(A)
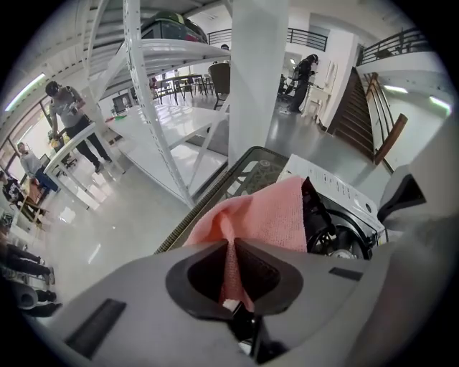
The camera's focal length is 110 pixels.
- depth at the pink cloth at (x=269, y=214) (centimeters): 12
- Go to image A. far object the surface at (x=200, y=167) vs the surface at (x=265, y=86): surface at (x=200, y=167)
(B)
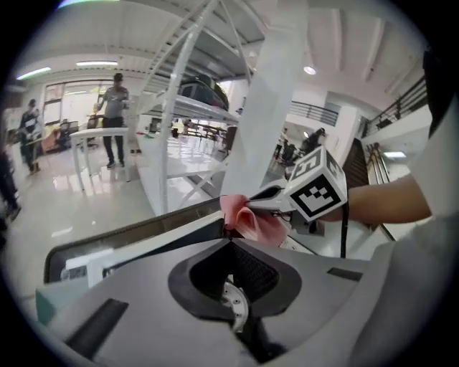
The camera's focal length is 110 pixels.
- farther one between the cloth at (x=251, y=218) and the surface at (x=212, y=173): surface at (x=212, y=173)
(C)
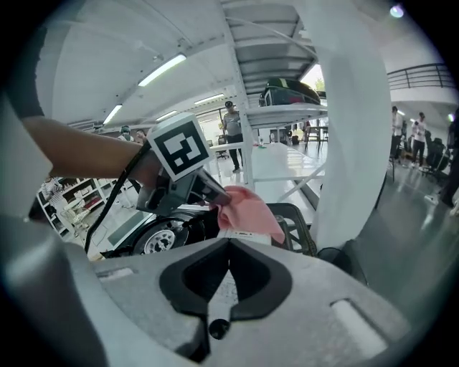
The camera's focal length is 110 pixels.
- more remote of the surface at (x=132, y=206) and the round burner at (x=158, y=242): surface at (x=132, y=206)
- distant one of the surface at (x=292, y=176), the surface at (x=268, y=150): surface at (x=268, y=150)
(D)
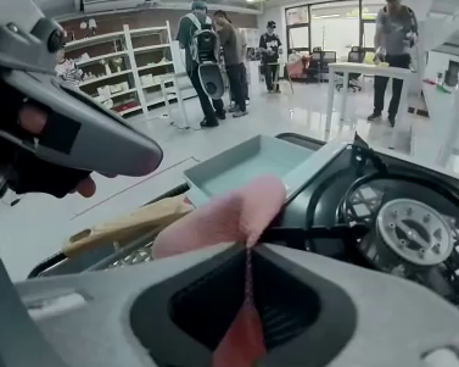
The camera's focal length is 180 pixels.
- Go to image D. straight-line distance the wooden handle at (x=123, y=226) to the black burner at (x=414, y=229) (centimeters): 29
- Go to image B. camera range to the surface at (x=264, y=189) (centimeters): 25
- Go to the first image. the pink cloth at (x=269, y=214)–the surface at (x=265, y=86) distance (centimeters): 59
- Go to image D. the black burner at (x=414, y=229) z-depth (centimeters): 11
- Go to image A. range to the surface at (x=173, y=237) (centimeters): 17
